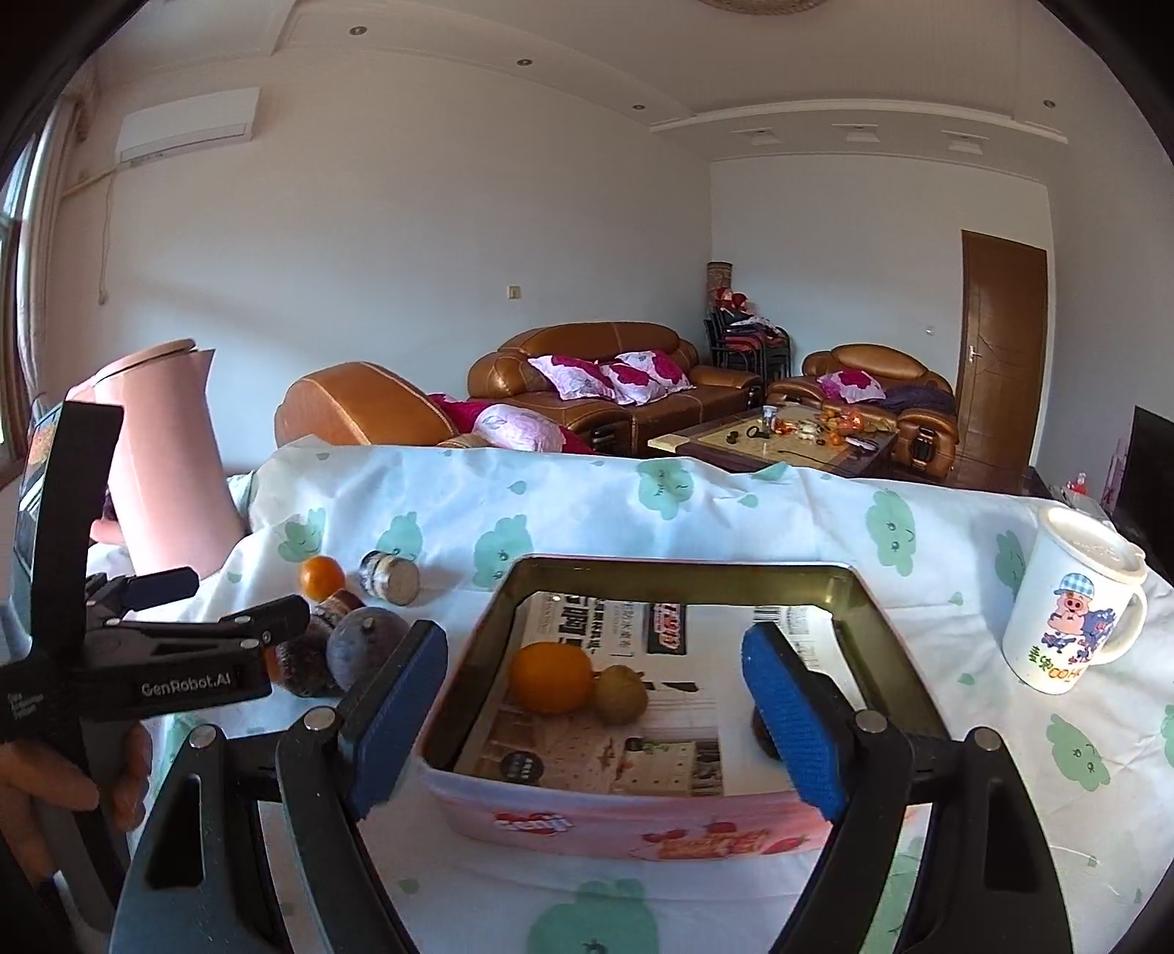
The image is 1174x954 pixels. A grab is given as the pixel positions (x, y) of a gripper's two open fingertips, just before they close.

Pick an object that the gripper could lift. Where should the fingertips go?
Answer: [[590, 735], [599, 667]]

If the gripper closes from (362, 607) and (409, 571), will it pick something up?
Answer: Yes

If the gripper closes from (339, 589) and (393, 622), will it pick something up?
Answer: No

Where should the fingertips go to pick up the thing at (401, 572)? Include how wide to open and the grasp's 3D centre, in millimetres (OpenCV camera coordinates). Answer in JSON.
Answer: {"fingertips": [[355, 587], [426, 590]], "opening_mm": 56, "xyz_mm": [-140, 57, 284]}

